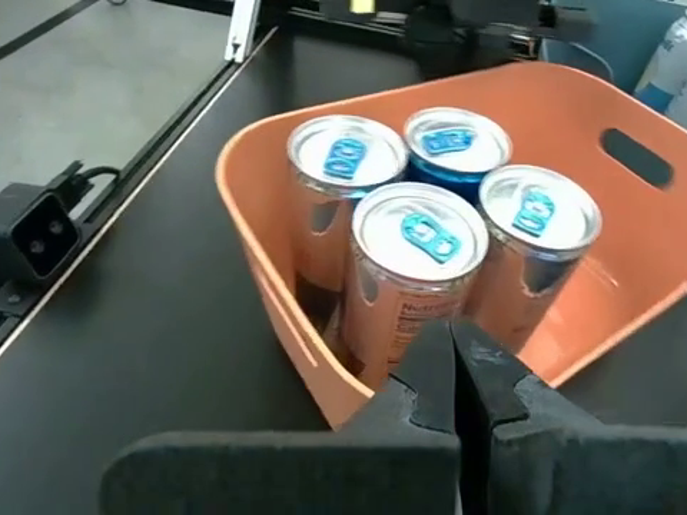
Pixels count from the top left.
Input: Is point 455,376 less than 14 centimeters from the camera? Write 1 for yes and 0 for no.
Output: 1
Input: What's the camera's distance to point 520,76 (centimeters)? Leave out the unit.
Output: 30.2
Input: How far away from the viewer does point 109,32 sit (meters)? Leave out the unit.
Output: 2.476
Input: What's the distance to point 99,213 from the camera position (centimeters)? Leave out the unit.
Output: 36.0
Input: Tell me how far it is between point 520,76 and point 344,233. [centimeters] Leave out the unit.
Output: 18.0
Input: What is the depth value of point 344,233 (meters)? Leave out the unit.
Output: 0.222
